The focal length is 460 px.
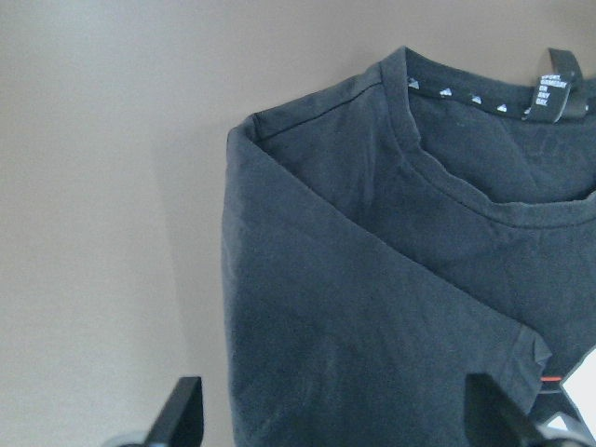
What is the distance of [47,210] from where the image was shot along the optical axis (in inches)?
10.01

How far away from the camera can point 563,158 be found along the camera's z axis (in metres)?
0.299

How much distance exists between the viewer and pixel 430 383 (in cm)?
24.9

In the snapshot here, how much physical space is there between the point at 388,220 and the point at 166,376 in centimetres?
14.9

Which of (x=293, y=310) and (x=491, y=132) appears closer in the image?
(x=293, y=310)

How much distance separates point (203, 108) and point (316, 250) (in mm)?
117

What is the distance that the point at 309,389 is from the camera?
0.233 meters

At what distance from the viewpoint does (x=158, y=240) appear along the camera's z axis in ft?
0.844

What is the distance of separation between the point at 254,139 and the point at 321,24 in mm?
98

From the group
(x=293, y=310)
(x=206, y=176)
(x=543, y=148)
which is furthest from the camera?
(x=543, y=148)

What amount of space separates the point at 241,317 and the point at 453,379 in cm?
12.2

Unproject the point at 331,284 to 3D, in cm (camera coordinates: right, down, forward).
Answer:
(-0.3, 3.3, 24.6)

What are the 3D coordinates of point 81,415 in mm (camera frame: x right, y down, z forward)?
(-129, 97, 228)

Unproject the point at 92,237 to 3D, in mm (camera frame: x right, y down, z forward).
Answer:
(-137, 8, 253)

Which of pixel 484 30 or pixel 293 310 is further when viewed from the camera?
pixel 484 30

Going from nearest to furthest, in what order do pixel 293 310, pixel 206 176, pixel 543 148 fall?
pixel 293 310 → pixel 206 176 → pixel 543 148

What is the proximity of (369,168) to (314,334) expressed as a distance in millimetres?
101

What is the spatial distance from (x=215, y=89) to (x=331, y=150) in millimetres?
85

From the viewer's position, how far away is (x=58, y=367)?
9.15 inches

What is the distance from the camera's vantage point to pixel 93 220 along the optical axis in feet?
0.840

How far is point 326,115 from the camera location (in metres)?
0.269

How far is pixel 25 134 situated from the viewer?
26.4 cm
